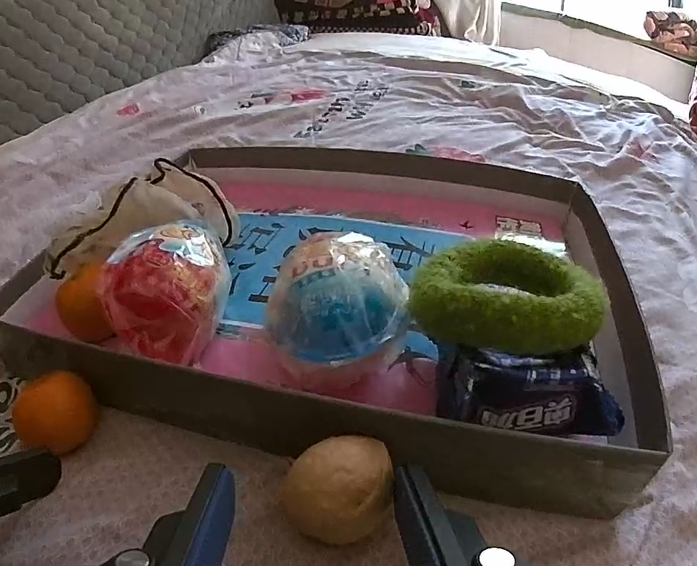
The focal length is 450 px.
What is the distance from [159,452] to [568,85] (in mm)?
857

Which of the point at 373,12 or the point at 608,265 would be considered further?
the point at 373,12

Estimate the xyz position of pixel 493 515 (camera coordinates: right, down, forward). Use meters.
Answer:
(0.048, 0.072, 0.124)

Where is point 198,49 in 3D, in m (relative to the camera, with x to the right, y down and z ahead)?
(-0.421, -0.709, 1.151)

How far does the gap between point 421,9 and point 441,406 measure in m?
2.123

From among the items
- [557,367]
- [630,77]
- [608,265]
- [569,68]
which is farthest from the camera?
[630,77]

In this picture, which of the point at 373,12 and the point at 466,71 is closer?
the point at 466,71

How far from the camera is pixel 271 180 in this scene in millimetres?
340

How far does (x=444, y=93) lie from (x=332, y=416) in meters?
0.579

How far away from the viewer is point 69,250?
18.4cm

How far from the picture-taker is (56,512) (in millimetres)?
118

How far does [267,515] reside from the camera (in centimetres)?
12.4

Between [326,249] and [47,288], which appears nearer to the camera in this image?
[326,249]

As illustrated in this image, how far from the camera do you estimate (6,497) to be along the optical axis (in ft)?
0.327

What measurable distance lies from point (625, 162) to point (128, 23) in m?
1.077

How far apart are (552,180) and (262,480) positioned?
0.871 ft

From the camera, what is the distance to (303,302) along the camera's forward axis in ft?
0.477

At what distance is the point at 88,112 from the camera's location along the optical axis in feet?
2.029

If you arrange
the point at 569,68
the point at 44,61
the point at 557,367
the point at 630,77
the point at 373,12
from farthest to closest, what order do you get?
the point at 630,77
the point at 373,12
the point at 569,68
the point at 44,61
the point at 557,367

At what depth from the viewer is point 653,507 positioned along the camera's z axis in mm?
121

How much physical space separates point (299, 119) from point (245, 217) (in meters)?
0.232

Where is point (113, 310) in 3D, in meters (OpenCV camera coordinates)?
(-0.087, 0.008, 0.151)

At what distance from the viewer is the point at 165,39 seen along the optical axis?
1.016m
